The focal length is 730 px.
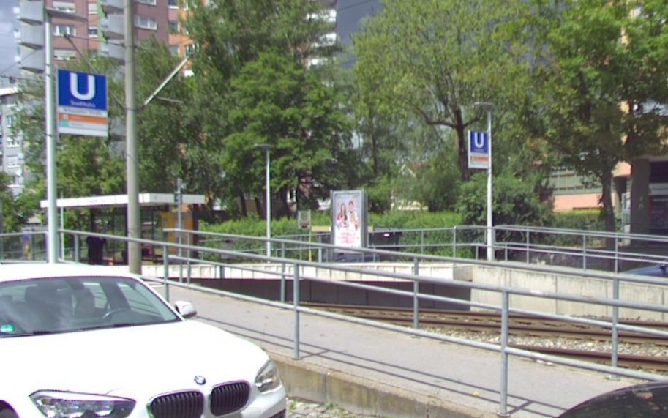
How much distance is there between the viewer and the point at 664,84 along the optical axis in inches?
843

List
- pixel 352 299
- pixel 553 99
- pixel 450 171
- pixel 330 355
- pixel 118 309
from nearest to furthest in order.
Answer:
pixel 118 309, pixel 330 355, pixel 352 299, pixel 553 99, pixel 450 171

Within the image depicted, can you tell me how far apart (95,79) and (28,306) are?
17.1 feet

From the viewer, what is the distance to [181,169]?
54640 mm

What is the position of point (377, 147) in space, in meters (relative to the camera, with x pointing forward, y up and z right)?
(66.24, 5.35, 4.08)

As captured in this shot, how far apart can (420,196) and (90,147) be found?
2578 centimetres

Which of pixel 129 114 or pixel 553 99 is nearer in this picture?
pixel 129 114

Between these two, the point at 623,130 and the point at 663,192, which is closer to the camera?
the point at 623,130

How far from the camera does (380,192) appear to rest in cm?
5238

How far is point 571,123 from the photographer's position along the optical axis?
23736 millimetres

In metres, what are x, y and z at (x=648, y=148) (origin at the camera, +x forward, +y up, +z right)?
(23.91, 2.01, 10.69)

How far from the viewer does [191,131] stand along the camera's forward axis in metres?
55.1

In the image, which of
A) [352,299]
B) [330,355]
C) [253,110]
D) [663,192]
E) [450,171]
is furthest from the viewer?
[253,110]

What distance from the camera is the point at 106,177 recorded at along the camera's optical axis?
57.7m

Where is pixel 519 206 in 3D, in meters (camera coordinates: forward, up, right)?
(28.90, 0.09, 7.54)

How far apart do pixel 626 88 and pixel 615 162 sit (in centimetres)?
318

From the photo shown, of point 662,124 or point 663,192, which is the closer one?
point 662,124

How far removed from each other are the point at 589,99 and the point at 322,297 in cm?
1139

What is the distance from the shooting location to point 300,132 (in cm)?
5751

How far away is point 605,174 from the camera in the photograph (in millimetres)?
25305

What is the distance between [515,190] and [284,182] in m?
23.3

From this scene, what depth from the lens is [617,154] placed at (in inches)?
910

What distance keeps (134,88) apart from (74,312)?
15.8 meters
